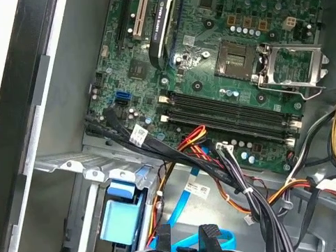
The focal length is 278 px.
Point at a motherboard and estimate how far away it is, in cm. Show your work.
Position in the image: (225, 50)
Edge pixels: (105, 26), (324, 73)
Span in the image = √((324 - 105)² + (73 - 26)²) = 224 px
Physical span ≈ 25.3 cm
Depth = focal length × physical span / span in the image = 278 × 25.3 / 224 = 31.4 cm
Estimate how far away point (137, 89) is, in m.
0.325
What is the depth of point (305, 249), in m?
0.317
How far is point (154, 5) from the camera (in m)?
0.325
